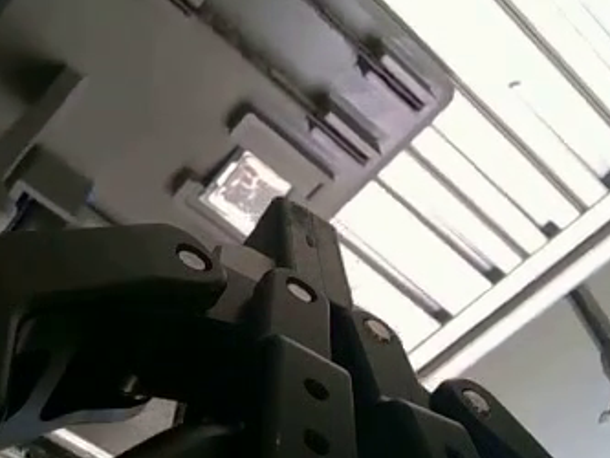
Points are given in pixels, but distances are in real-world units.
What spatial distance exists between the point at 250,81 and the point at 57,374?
27.3 centimetres

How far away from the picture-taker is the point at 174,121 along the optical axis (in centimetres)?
36.0

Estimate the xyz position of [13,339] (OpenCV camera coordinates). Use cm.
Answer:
(-3.2, 1.2, 7.7)

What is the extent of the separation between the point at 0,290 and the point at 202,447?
3.0 cm

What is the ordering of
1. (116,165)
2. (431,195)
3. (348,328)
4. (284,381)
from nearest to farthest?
(284,381) < (348,328) < (116,165) < (431,195)

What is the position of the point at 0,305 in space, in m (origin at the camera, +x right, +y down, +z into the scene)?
(-0.035, 0.009, 0.080)

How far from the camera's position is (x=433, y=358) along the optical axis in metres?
0.451

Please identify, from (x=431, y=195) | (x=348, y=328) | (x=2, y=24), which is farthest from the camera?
(x=431, y=195)

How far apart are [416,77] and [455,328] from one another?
162mm

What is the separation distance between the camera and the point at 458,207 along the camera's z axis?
0.399m

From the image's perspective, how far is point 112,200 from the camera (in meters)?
0.379

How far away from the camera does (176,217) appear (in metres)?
0.386

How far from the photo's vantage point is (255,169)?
36.7cm

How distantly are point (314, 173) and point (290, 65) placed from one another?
0.178ft

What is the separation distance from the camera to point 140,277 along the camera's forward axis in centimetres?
9.8

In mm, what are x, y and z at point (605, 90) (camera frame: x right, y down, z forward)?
(149, -69, 370)

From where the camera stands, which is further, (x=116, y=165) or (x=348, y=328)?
(x=116, y=165)

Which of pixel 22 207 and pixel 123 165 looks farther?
pixel 123 165

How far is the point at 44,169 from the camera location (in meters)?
0.351

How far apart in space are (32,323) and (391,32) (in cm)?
28.6

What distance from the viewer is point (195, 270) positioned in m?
0.107

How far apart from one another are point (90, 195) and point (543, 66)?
237 millimetres
